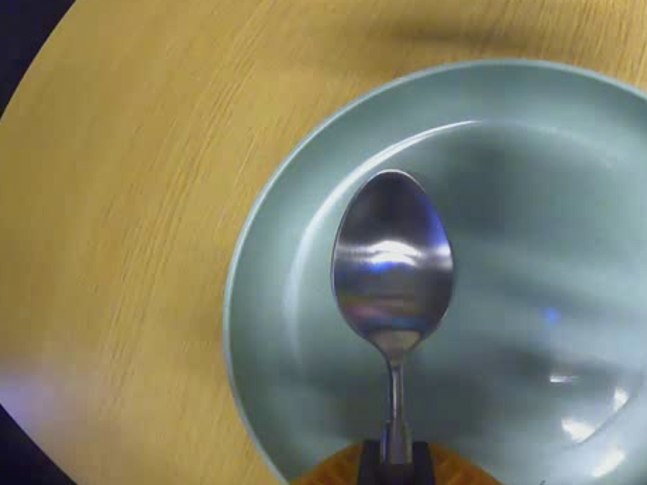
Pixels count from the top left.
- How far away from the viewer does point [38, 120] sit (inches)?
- about 13.8 inches
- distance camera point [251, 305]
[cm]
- about 17.6 centimeters
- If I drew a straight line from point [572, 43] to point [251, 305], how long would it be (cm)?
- about 18.9 centimeters
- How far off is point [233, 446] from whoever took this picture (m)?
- about 0.190 meters
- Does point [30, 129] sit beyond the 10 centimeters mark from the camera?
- yep
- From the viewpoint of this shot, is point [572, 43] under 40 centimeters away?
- yep
